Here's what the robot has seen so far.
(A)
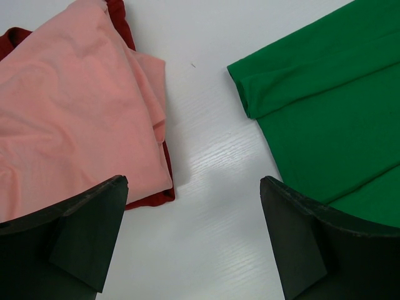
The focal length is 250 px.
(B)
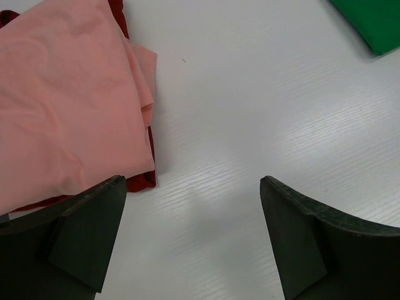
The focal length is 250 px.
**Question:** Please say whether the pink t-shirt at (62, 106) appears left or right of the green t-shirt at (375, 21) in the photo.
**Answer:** left

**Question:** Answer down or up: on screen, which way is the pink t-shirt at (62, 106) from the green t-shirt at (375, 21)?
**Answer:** down

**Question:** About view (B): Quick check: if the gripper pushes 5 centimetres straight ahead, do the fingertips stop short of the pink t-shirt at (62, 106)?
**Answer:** yes

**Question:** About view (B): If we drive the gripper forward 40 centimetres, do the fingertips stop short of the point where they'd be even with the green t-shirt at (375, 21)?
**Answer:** no

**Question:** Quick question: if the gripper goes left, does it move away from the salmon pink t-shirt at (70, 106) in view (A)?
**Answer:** no

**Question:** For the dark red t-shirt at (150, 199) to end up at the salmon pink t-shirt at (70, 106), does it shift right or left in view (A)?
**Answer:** left

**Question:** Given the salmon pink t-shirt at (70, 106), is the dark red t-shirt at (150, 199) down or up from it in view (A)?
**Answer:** down

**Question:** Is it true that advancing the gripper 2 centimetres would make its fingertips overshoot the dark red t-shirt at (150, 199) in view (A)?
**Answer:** no

